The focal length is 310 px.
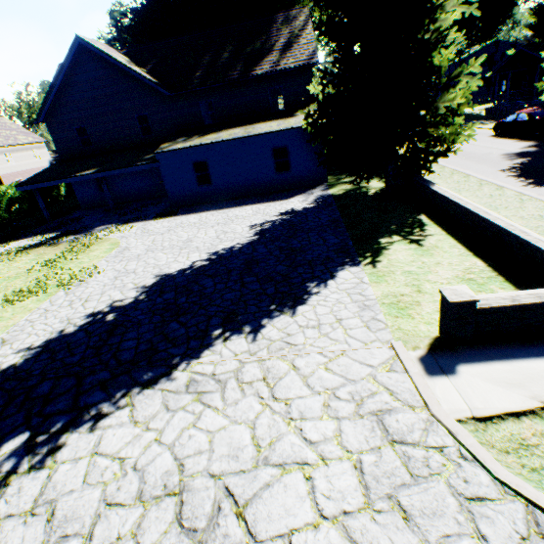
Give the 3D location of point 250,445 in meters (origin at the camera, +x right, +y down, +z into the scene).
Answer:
(-0.29, 2.39, 4.43)

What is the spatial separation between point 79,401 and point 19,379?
6.93 feet

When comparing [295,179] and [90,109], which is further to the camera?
[90,109]

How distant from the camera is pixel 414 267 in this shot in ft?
26.7

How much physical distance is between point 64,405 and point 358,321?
5803mm

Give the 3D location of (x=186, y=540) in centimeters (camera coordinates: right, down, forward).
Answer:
(-95, 297, 360)

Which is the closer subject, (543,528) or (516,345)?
(543,528)

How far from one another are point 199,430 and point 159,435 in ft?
1.99

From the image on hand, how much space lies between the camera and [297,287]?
8245 millimetres

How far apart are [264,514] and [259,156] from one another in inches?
700

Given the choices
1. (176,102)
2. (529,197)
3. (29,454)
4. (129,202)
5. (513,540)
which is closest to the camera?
(513,540)

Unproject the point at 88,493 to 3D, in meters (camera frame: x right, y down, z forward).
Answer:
(-2.40, 2.89, 4.22)

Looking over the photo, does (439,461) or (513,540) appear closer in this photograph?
(513,540)

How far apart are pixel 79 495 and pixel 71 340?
447 cm

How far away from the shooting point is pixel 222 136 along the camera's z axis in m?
18.9

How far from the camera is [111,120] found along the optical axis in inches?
901

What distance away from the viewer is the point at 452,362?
16.7 ft

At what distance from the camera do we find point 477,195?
11994mm

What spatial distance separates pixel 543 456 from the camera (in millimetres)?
3671

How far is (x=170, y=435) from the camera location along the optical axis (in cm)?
480

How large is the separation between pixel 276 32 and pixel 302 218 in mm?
17581

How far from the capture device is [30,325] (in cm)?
889

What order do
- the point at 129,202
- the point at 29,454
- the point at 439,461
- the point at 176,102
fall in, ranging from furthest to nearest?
1. the point at 129,202
2. the point at 176,102
3. the point at 29,454
4. the point at 439,461
